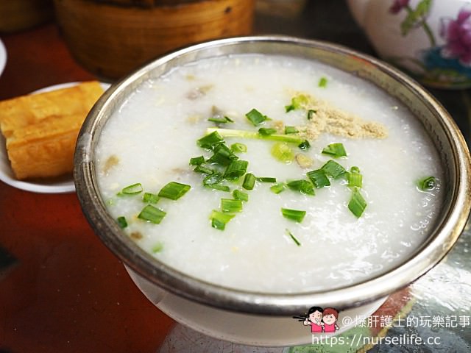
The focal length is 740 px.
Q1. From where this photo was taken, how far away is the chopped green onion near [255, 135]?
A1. ~0.335 m

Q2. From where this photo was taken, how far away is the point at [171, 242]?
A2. ~0.292 m

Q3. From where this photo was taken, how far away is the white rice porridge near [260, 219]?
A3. ~0.299 m

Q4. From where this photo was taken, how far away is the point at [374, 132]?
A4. ~0.342 m

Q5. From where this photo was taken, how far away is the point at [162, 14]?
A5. ~0.433 m

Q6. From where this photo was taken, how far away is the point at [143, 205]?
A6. ~0.304 m

